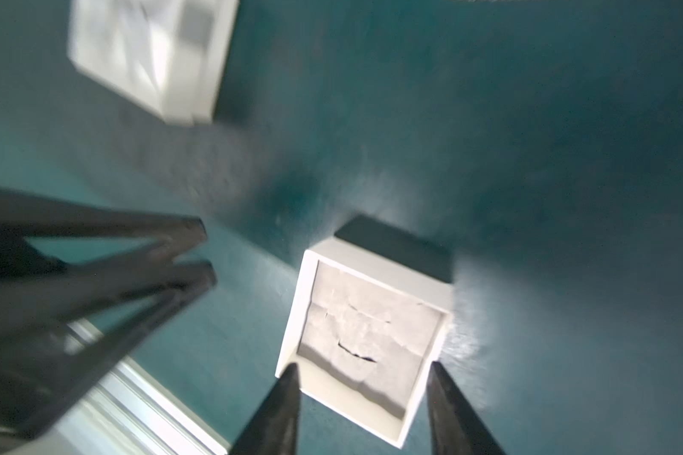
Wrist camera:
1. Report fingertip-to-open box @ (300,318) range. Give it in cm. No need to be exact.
Approximately 7 cm
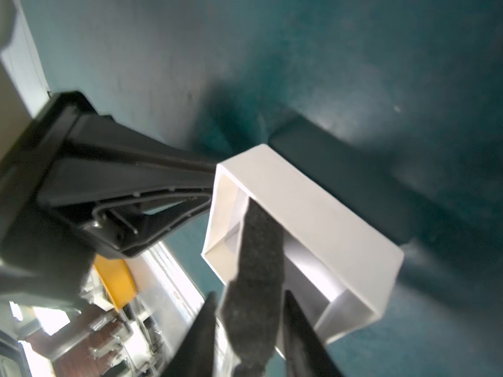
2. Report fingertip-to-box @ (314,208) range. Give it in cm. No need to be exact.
Approximately 5 cm
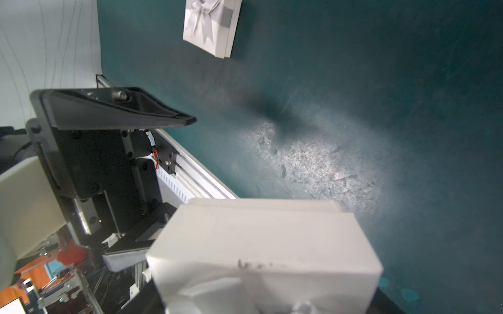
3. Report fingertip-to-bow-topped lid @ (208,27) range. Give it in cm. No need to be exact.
Approximately 26 cm
